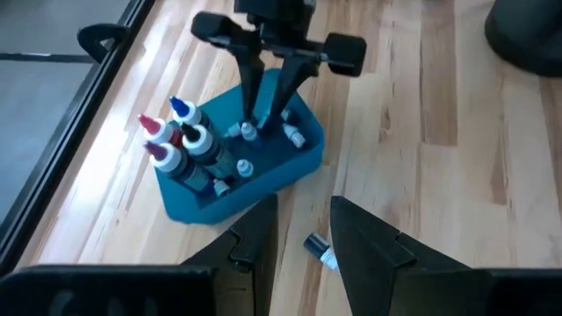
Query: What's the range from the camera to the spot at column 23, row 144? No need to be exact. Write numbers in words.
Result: one hundred sixty-six centimetres
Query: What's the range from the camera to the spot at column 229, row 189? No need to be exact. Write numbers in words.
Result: thirty-five centimetres
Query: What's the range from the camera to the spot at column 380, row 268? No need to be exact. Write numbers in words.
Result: seven centimetres
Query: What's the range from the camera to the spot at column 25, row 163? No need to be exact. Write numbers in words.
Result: one hundred fifty-nine centimetres
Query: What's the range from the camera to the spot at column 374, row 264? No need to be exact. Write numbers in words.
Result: seven centimetres
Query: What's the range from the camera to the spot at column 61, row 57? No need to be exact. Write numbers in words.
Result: one hundred ninety-four centimetres
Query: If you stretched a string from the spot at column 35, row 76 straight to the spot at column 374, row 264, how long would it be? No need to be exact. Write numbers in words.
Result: two hundred fifty-six centimetres
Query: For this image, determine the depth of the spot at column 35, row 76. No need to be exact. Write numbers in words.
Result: one hundred ninety centimetres
